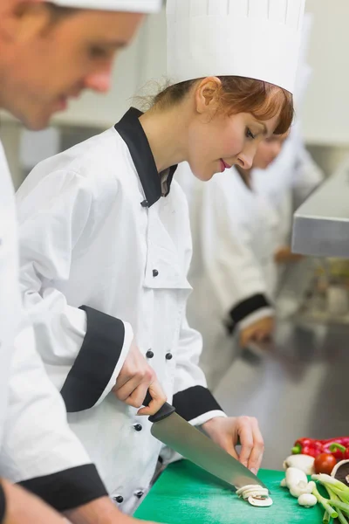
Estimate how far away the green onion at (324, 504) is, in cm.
215.4
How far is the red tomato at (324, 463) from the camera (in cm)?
231.7
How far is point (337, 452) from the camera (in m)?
2.40
